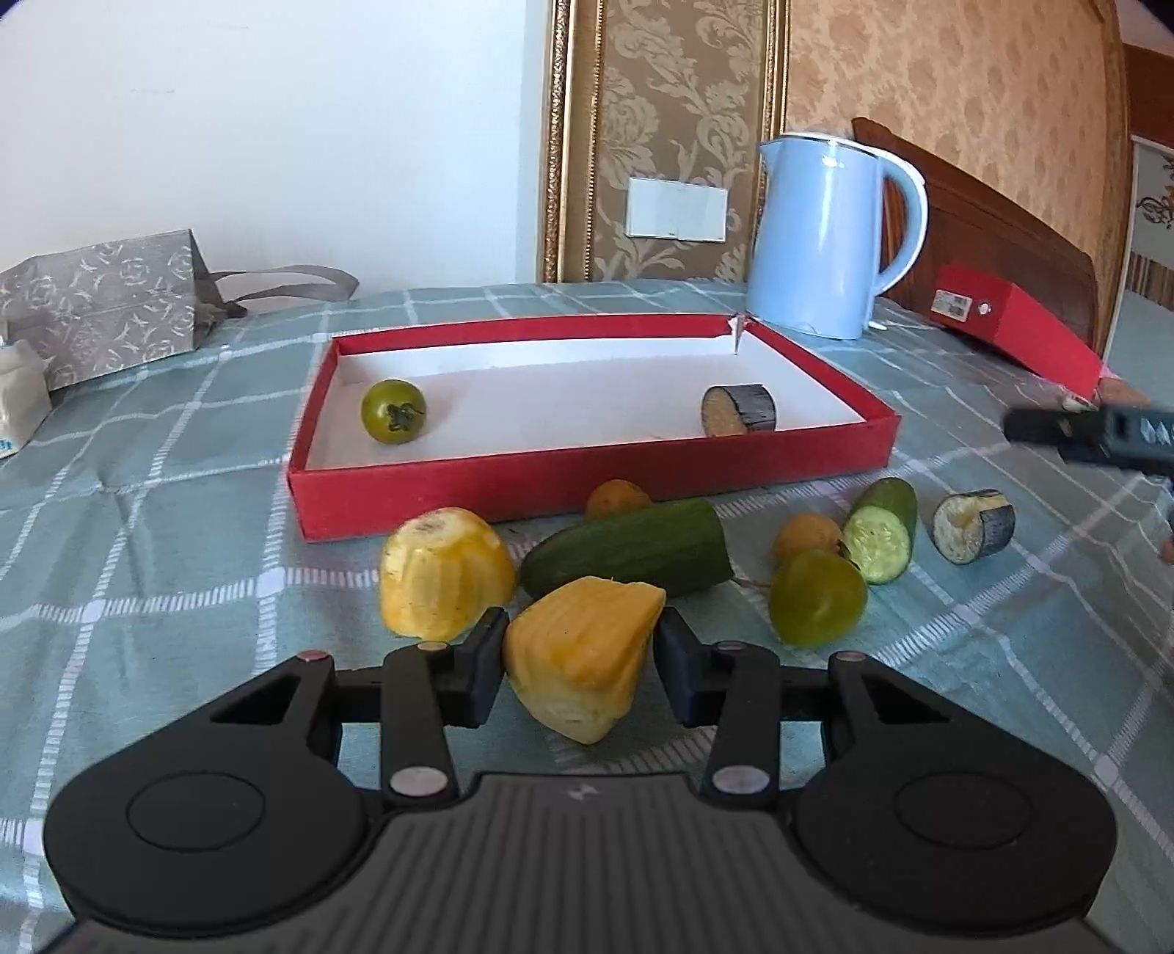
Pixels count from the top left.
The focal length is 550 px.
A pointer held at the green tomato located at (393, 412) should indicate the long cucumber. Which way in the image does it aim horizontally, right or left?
right
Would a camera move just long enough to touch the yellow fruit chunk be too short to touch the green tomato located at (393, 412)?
yes
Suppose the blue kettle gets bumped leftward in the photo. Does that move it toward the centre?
yes
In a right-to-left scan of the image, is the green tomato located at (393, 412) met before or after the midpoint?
after
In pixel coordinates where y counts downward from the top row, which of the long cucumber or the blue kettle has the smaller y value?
the blue kettle
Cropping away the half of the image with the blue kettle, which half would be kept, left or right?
left
